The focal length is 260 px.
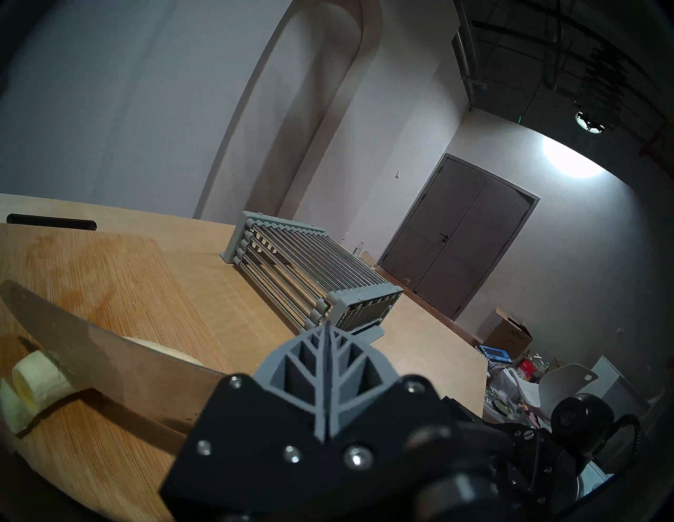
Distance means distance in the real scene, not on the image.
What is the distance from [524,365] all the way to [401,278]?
7.150ft

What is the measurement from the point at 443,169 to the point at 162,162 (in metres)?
4.05

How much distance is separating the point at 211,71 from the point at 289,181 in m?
1.07

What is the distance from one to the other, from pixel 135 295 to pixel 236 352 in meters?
0.12

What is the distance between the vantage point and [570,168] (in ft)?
9.94

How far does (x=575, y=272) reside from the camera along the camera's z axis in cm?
299.2

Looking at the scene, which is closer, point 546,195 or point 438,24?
point 438,24

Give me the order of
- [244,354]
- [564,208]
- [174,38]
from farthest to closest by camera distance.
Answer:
[564,208] → [174,38] → [244,354]

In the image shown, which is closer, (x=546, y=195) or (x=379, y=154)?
(x=379, y=154)

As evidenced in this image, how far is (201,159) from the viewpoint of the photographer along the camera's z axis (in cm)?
131.1

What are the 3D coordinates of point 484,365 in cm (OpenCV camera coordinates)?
(38.7, 26.7, 60.0)

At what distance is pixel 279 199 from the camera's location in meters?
2.13

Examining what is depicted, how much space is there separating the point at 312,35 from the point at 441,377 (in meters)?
2.02

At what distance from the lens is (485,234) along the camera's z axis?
11.955 ft

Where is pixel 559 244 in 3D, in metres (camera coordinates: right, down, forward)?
(3.189, -0.206, 3.126)

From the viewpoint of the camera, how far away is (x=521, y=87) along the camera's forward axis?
11.562ft

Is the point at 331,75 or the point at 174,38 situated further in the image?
the point at 331,75

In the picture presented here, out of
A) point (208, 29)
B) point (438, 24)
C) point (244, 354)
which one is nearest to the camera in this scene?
point (244, 354)

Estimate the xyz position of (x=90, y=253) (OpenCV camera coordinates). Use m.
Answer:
(-0.258, -0.006, 0.237)

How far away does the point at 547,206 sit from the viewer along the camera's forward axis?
127.10 inches

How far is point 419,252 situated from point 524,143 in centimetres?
231.5

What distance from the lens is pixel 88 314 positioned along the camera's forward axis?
18.1 cm

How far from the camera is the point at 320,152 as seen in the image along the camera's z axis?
1955mm
